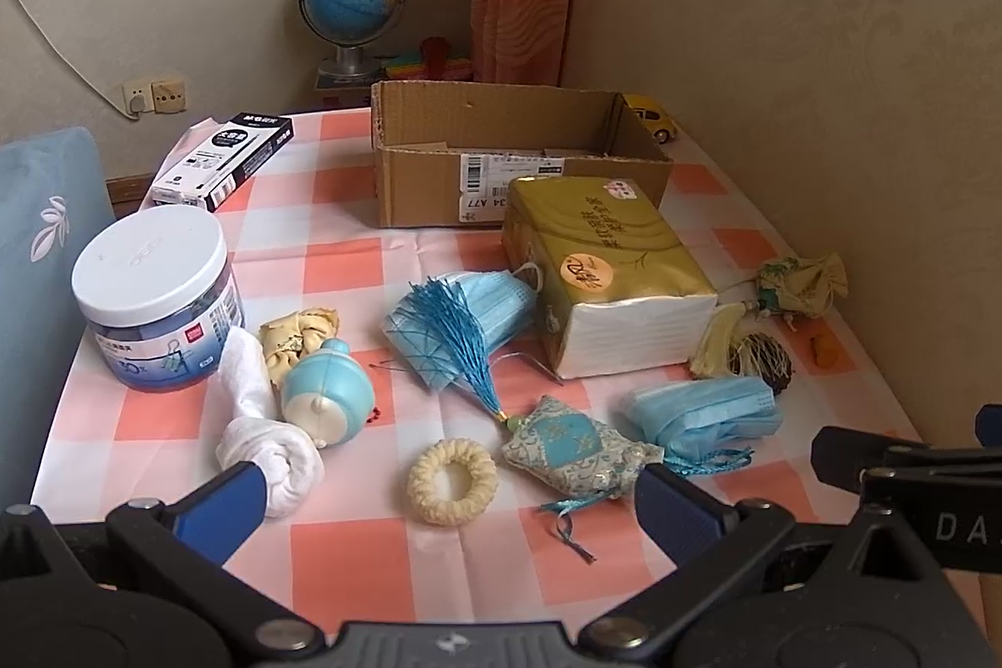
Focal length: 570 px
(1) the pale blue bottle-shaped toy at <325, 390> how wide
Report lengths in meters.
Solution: 0.043 meters
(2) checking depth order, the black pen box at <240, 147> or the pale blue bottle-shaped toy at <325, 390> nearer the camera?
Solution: the pale blue bottle-shaped toy
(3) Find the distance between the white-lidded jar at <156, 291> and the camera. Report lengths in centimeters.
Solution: 27.0 centimeters
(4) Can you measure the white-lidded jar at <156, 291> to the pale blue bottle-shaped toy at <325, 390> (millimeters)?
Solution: 109 millimeters
